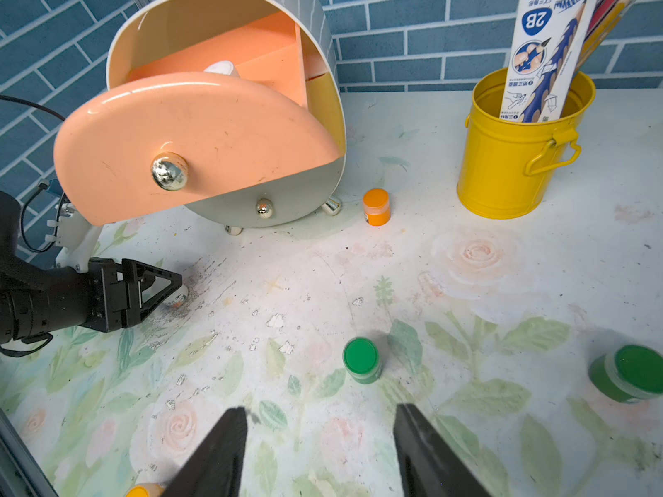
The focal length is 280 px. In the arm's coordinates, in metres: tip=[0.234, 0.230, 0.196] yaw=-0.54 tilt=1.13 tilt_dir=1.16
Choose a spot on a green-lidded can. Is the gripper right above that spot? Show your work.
Green-lidded can: at (359, 356)
Going straight down, the gripper lands at: (374, 458)
Error right in the image ≈ 0.000 m
Error up in the image ≈ 0.071 m
Image right, in the arm's axes = (cos(yaw), sin(yaw)) = (cos(-0.54), sin(-0.54)) = (0.858, -0.514)
Image up, in the arm's axes = (-sin(yaw), cos(yaw)) = (0.514, 0.858)
Move = error right · image right + error up · image up = 0.000 · (0.858, -0.514) + 0.071 · (0.514, 0.858) = (0.036, 0.061) m
Goal = tip + move = (0.234, 0.230) + (0.036, 0.061) = (0.270, 0.291) m
Length of the move = √(0.036² + 0.061²) = 0.071 m
Lined up (within 0.02 m)? 0.071 ≥ 0.02, so no
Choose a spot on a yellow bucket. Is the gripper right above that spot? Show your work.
Yellow bucket: at (514, 152)
Going straight down, the gripper lands at: (374, 458)
Error right in the image ≈ 0.168 m
Error up in the image ≈ 0.217 m
Image right, in the arm's axes = (cos(yaw), sin(yaw)) = (cos(-0.54), sin(-0.54)) = (0.858, -0.514)
Image up, in the arm's axes = (-sin(yaw), cos(yaw)) = (0.514, 0.858)
Move = error right · image right + error up · image up = 0.168 · (0.858, -0.514) + 0.217 · (0.514, 0.858) = (0.256, 0.100) m
Goal = tip + move = (0.234, 0.230) + (0.256, 0.100) = (0.490, 0.330) m
Length of the move = √(0.256² + 0.100²) = 0.275 m
Lined up (within 0.02 m)? 0.275 ≥ 0.02, so no
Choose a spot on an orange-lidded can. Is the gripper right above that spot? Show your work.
Orange-lidded can: at (376, 197)
Going straight down, the gripper lands at: (374, 458)
Error right in the image ≈ 0.039 m
Error up in the image ≈ 0.254 m
Image right, in the arm's axes = (cos(yaw), sin(yaw)) = (cos(-0.54), sin(-0.54)) = (0.858, -0.514)
Image up, in the arm's axes = (-sin(yaw), cos(yaw)) = (0.514, 0.858)
Move = error right · image right + error up · image up = 0.039 · (0.858, -0.514) + 0.254 · (0.514, 0.858) = (0.164, 0.198) m
Goal = tip + move = (0.234, 0.230) + (0.164, 0.198) = (0.398, 0.428) m
Length of the move = √(0.164² + 0.198²) = 0.257 m
Lined up (within 0.02 m)? 0.257 ≥ 0.02, so no
